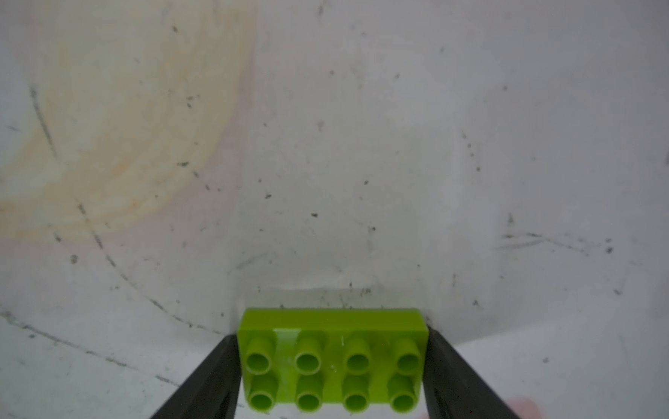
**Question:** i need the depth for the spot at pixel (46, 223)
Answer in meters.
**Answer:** 0.081m

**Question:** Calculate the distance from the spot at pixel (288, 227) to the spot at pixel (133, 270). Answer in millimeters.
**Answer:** 57mm

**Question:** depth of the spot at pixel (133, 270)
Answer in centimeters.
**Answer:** 8.7cm

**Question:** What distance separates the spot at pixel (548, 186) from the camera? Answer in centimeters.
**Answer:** 8.2cm

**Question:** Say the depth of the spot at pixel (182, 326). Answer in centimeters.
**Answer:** 9.4cm

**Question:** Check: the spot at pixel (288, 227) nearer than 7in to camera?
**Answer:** yes

